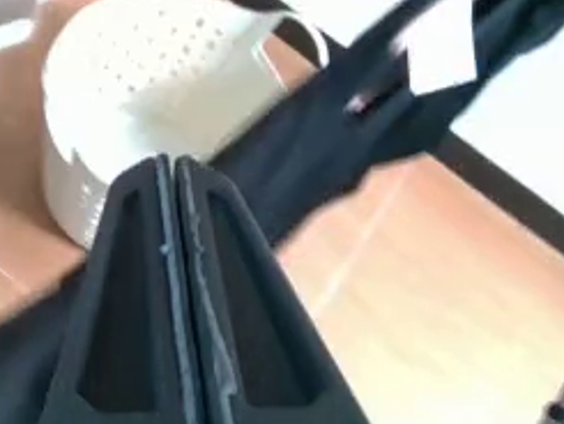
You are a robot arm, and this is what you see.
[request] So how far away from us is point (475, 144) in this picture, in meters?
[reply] 1.723
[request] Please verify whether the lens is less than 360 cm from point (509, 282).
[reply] Yes
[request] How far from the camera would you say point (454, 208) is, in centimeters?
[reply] 175.7
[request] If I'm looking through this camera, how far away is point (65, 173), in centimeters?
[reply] 113.3
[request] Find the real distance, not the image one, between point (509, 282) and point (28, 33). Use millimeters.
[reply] 1149
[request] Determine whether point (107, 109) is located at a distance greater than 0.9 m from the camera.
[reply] Yes
